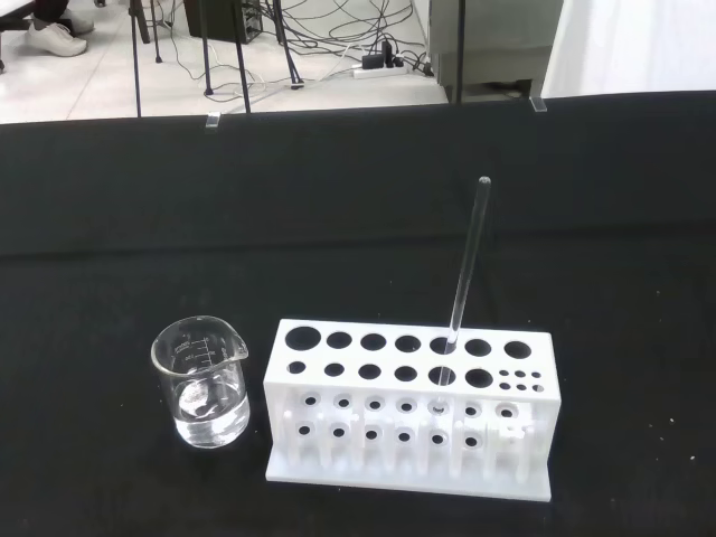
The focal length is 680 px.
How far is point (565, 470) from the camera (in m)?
0.567
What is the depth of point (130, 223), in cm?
84.4
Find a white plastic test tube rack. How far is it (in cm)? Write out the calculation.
Pixel: (361, 414)
Endpoints: (266, 396), (556, 418)
Span in pixels = √((556 - 266)² + (418 - 396)²) = 291 px
Actual span ≈ 22.6 cm
Distance = focal length · actual span / span in pixels = 680 · 22.6 / 291 = 52.8 cm
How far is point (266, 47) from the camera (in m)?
3.071
